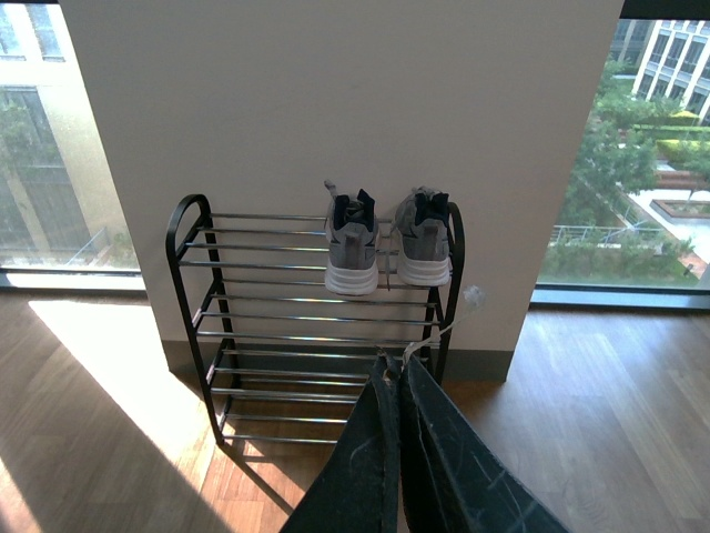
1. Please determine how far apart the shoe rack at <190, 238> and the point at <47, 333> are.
Approx. 818 mm.
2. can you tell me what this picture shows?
a pair of grey and white sneakers sits on top of a black and silver metal rack against a plain wall between two windows, with a dark gripper reaching in from the bottom.
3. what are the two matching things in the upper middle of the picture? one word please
sneakers
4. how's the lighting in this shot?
bright sun from behind, with strong shadows
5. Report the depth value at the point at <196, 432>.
Approx. 998 mm.
